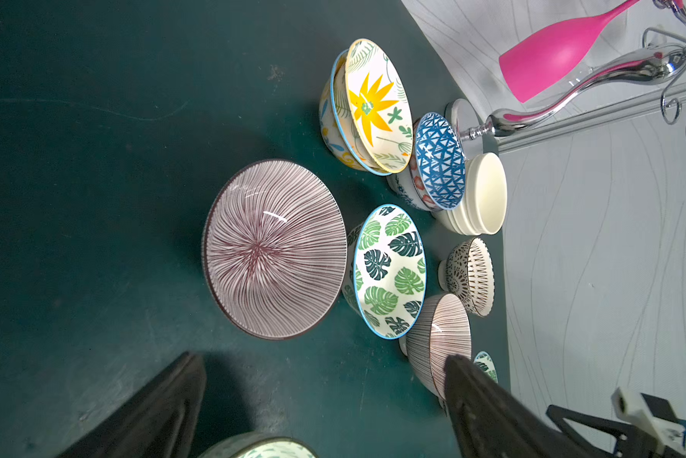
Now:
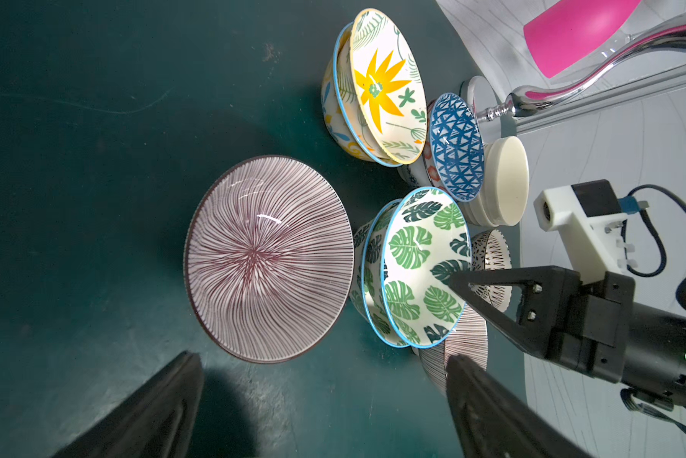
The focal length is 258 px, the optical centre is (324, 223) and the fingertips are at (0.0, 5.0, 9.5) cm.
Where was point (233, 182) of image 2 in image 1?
[243, 181]
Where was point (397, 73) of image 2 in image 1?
[386, 93]
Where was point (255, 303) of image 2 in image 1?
[258, 291]
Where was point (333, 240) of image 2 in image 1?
[328, 238]
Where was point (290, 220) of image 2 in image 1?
[291, 219]
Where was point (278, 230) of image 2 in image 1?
[279, 227]
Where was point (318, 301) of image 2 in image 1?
[314, 291]
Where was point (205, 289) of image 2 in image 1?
[216, 275]
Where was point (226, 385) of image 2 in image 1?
[229, 369]
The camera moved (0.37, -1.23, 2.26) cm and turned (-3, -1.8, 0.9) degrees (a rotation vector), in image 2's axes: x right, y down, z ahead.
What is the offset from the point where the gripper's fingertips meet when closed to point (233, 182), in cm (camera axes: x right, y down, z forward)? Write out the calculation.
Match in image 1: (243, 181)
Lens distortion: small
With the camera's turn undone = (243, 181) rotated by (3, 1.8, -0.9) degrees = (250, 169)
Disparity in x = 250 - 233 = 17 px
Pixels from centre = 250 - 324 = -74 px
Depth = (focal length * move right - pixels from centre * move ahead) / disparity = (258 * 0.37 - (-74) * 2.26) / 17 = (95.46 - (-167.24)) / 17 = 262.7 / 17 = 15.5 cm
Right of the camera ~ -5.4 cm
Down from the camera ~ -2.3 cm
From the fingertips = (right, down, depth) - fingertips = (-5.4, -2.3, 15.5) - (0.0, 5.0, 9.5) = (-5.4, -7.3, 6.0) cm
Between the fingers? no
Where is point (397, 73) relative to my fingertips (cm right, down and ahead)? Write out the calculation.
Match in image 1: (386, 93)
Lens distortion: small
With the camera's turn undone = (386, 93) rotated by (3, 1.8, -0.9) degrees = (394, 73)
Disparity in x = 394 - 397 = -3 px, too small to triangulate
Depth by eye ~ 25.9 cm
Right of the camera ~ 7.3 cm
Down from the camera ~ -14.1 cm
From the fingertips = (right, down, depth) - fingertips = (7.3, -14.1, 25.9) - (0.0, 5.0, 9.5) = (7.3, -19.1, 16.4) cm
Between the fingers? no
